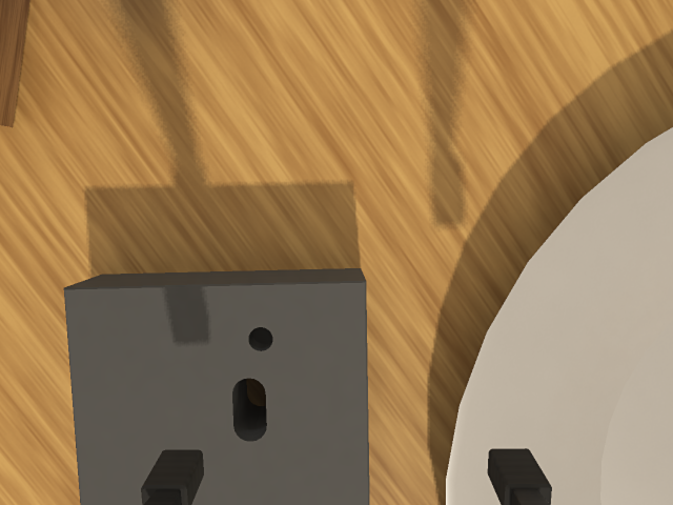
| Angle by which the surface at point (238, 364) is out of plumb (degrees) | 90 |
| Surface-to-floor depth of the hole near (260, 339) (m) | 0.008 |
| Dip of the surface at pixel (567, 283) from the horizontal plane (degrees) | 20 |
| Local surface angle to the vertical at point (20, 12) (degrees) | 0 |
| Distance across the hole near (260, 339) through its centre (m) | 0.007 |
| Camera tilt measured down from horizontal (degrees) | 84 |
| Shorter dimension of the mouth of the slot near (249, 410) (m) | 0.010 |
